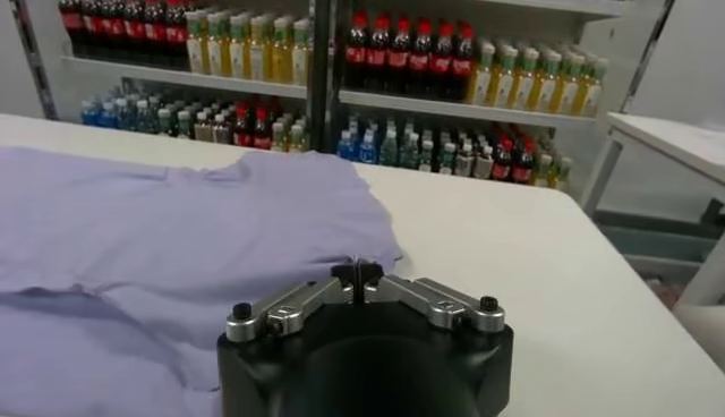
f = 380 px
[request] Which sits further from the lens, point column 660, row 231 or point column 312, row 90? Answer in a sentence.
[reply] My answer is point column 660, row 231.
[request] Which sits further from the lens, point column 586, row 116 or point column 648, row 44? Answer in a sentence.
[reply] My answer is point column 586, row 116.
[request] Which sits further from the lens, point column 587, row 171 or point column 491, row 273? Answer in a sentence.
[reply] My answer is point column 587, row 171.
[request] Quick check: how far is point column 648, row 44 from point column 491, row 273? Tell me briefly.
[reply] Straight line: 3.7 ft.
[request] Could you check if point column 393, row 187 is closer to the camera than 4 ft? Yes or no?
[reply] Yes
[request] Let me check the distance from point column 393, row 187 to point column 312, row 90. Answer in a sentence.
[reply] It's about 2.7 ft.
